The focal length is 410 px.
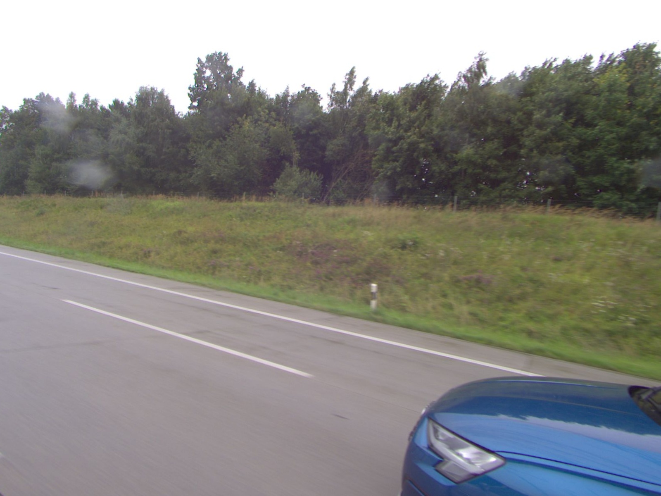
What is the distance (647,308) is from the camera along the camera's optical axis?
13.6 m

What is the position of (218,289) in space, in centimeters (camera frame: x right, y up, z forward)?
(-417, -152, 1502)

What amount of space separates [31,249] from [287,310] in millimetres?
18711

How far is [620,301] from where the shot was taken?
549 inches

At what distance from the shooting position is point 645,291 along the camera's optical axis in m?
13.9

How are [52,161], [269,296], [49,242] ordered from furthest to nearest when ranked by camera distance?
[52,161], [49,242], [269,296]

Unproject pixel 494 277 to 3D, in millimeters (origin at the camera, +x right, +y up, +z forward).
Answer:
(6474, -1119, 16486)

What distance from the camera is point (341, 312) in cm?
1269

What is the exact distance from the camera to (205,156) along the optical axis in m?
41.8

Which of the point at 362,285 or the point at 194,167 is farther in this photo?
the point at 194,167

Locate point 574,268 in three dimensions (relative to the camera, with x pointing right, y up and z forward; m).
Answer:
(9.69, -0.77, 16.73)

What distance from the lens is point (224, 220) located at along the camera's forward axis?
28365 millimetres

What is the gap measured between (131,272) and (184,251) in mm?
5928

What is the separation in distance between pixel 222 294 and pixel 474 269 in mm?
10417

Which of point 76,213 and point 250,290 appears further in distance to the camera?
point 76,213

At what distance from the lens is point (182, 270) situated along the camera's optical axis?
831 inches

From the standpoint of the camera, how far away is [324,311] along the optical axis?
42.2ft

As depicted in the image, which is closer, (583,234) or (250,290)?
(250,290)

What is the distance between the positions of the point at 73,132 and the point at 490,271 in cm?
6201

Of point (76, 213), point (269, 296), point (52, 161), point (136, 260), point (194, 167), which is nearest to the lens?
point (269, 296)

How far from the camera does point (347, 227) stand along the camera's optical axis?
78.2 ft

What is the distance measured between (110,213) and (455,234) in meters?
27.8

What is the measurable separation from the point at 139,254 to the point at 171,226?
15.4ft
